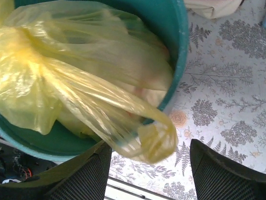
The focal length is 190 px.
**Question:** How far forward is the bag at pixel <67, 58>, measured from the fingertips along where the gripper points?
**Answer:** Roughly 7.1 cm.

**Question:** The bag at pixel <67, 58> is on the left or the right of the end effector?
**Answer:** Left.

